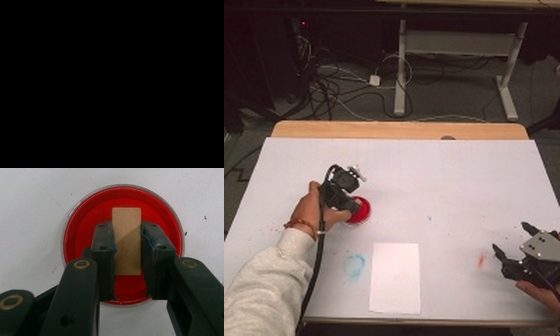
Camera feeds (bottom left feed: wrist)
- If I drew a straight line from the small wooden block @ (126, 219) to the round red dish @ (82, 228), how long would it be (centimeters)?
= 3.2
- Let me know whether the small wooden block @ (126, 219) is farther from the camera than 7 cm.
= yes
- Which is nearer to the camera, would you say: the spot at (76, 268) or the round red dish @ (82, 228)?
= spot at (76, 268)
